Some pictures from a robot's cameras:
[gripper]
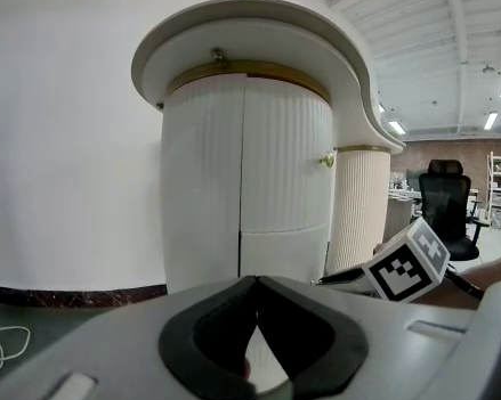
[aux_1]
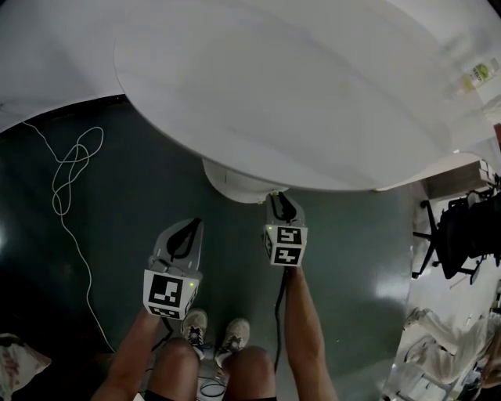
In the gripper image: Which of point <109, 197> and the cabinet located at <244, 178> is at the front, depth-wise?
cabinet located at <244, 178>
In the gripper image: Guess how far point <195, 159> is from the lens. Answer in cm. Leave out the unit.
23.9
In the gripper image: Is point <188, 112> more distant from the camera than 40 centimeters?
No
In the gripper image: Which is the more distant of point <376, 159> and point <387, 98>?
point <387, 98>
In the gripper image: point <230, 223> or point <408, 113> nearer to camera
point <230, 223>
